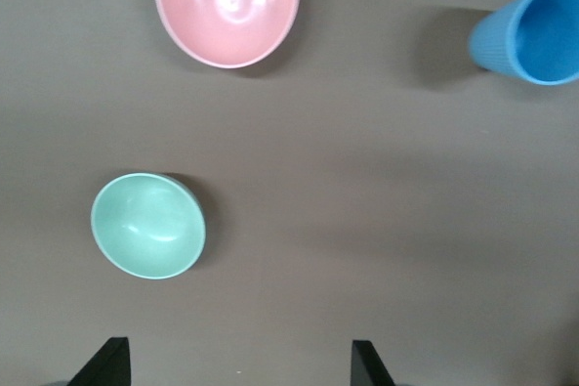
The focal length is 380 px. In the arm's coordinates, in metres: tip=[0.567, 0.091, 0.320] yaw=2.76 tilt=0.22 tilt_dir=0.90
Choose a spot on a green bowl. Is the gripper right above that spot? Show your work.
Green bowl: pixel (147, 226)
Going straight down, the gripper lands at: (273, 175)
Gap right in the image: about -0.166 m
Gap up in the image: about -0.068 m
Image right, in the arm's axes = (cos(yaw), sin(yaw)) = (cos(2.76), sin(2.76)) = (-0.928, 0.372)
Image up, in the arm's axes = (-sin(yaw), cos(yaw)) = (-0.372, -0.928)
Move = gap right * image right + gap up * image up = -0.166 * (-0.928, 0.372) + (-0.068) * (-0.372, -0.928) = (0.179, 0.001) m
New position = tip + move = (0.567, 0.091) + (0.179, 0.001) = (0.746, 0.092) m
Distance to move = sqrt(0.179^2 + 0.001^2) = 0.179 m
Lined up (within 0.02 m)? 0.179 >= 0.02, so no
